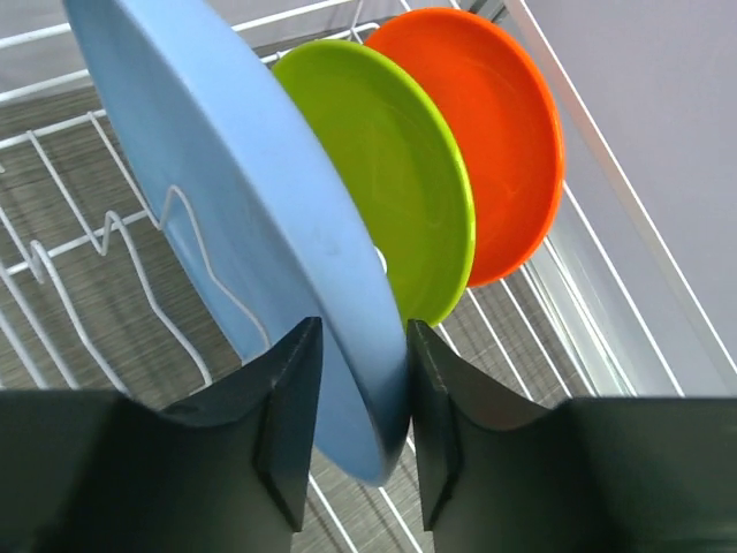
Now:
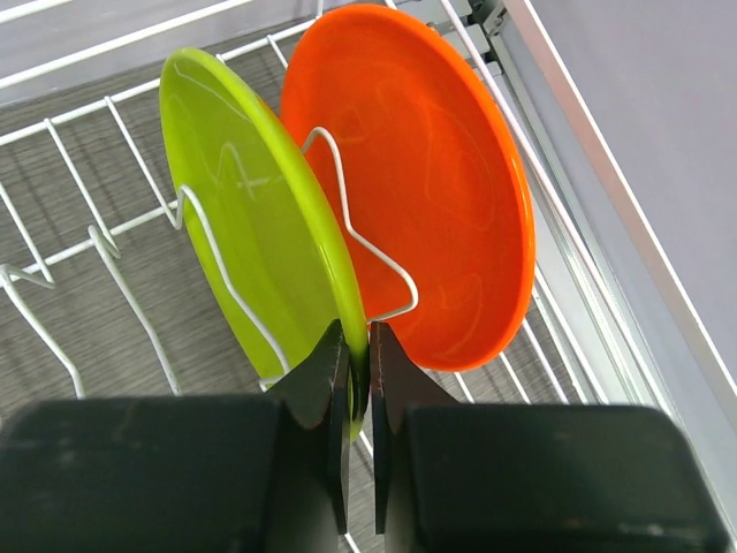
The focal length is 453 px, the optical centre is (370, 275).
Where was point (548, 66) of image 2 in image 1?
[545, 61]
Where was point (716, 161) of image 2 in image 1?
[645, 147]
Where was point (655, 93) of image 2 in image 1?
[599, 99]
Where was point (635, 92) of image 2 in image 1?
[583, 99]
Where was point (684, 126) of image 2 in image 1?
[621, 122]
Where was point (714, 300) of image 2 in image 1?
[650, 256]
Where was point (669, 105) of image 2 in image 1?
[609, 107]
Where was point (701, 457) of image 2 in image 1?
on the gripper
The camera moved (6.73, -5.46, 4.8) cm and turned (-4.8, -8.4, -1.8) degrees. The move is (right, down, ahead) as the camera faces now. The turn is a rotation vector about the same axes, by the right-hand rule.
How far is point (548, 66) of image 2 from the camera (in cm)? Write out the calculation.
In image 1: (545, 61)
Lens distortion: small
Without the rotation = (545, 61) rotated by (4.8, 8.4, 1.8) degrees = (646, 1)
Shift in x = 646 - 548 = 98 px
Pixels from centre = 646 - 370 = 276 px
Depth = (focal length · move right - pixels from centre · move ahead) / shift = (453 · 6.73 - 276 · 4.8) / 98 = (3048.69 - 1324.8) / 98 = 1723.89 / 98 = 17.6 cm
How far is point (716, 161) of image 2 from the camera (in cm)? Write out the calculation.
In image 1: (645, 147)
Lens distortion: small
Without the rotation = (645, 147) rotated by (4.8, 8.4, 1.8) degrees = (761, 99)
Shift in y = 99 - 161 = -62 px
Pixels from centre = 99 - 275 = -176 px
Depth = (focal length · move down - pixels from centre · move ahead) / shift = (453 · (-5.46) - (-176) · 4.8) / (-62) = (-2473.38 - (-844.8)) / (-62) = -1628.58 / (-62) = 26.3 cm
